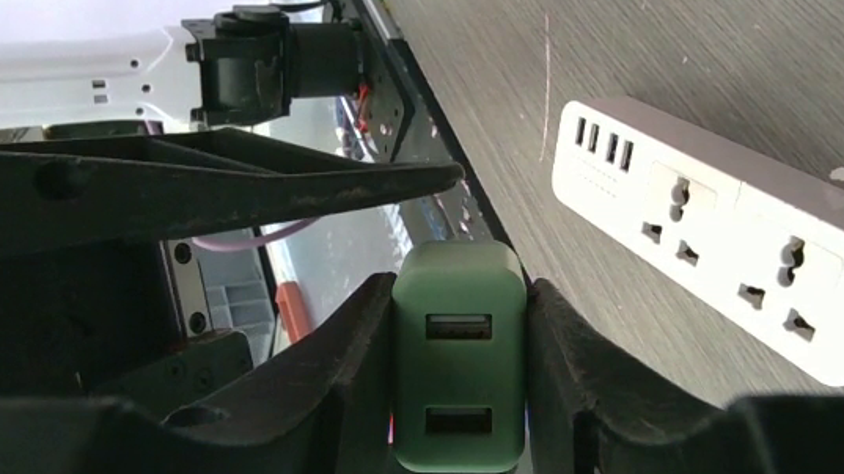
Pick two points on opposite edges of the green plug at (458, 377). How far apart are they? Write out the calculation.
Real span: about 4.4 cm
Endpoints: (458, 240), (458, 473)
Apparent span = 473 - 240 = 233 px
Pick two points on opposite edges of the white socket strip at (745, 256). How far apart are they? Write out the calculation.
Real span: about 5.6 cm
Endpoints: (720, 312), (787, 165)
Apparent span = sqrt((787 - 720)^2 + (312 - 165)^2) = 162 px
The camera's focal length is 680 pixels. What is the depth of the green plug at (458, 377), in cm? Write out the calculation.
Distance from the camera = focal length * real span / apparent span = 680 * 4.4 / 233 = 12.8 cm
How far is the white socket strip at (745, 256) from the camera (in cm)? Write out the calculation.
Distance from the camera = focal length * real span / apparent span = 680 * 5.6 / 162 = 23.5 cm
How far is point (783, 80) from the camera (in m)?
0.24
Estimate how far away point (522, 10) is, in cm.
37.9
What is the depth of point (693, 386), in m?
0.30
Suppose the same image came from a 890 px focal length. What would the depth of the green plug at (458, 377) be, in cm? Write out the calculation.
Distance from the camera = focal length * real span / apparent span = 890 * 4.4 / 233 = 16.8 cm
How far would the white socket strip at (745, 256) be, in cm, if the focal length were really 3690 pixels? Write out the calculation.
Distance from the camera = focal length * real span / apparent span = 3690 * 5.6 / 162 = 127.6 cm
